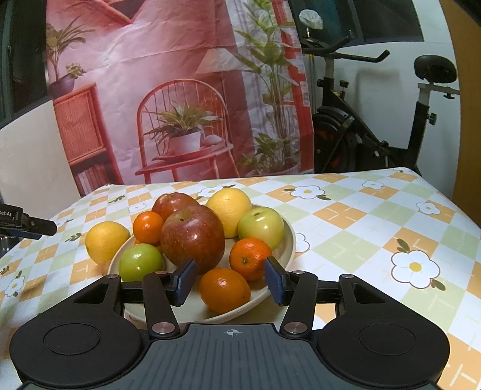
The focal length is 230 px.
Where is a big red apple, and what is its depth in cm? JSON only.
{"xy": [192, 232], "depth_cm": 18.2}
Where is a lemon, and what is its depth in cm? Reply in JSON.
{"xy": [107, 236], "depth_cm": 23.8}
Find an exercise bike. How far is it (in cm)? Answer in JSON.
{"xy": [346, 145], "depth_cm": 106.3}
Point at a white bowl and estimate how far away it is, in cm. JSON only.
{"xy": [194, 310], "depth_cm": 17.0}
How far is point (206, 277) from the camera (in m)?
0.160
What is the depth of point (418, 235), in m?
0.187
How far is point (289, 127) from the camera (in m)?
1.095
